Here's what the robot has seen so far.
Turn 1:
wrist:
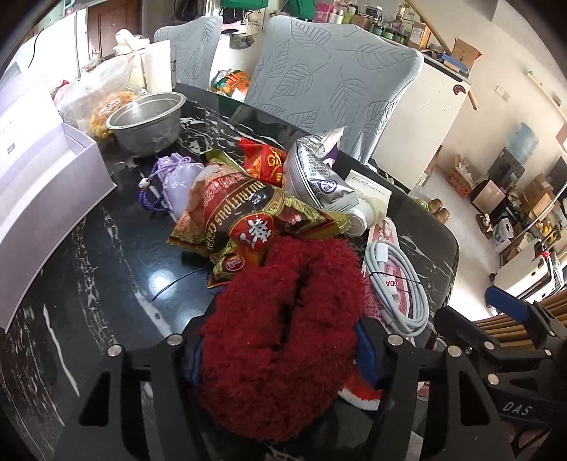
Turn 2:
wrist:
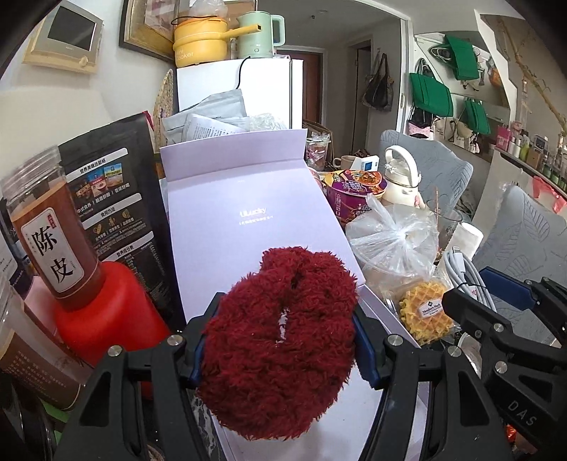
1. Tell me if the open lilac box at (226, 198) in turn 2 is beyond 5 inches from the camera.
yes
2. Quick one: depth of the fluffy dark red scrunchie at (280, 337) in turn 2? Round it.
about 3 inches
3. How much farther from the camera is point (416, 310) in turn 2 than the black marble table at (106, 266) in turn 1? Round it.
4 inches
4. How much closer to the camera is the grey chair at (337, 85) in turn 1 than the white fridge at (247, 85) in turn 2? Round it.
11 inches
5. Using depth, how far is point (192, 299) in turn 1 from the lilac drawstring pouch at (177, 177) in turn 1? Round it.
about 3 inches
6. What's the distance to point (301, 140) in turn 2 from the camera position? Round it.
about 13 inches
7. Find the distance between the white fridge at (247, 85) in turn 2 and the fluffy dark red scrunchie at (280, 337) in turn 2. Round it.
about 35 inches
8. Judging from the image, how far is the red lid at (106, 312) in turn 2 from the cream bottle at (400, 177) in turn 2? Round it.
about 20 inches
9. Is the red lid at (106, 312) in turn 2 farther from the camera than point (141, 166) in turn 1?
no
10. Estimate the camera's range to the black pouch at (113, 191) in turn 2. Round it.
about 7 inches
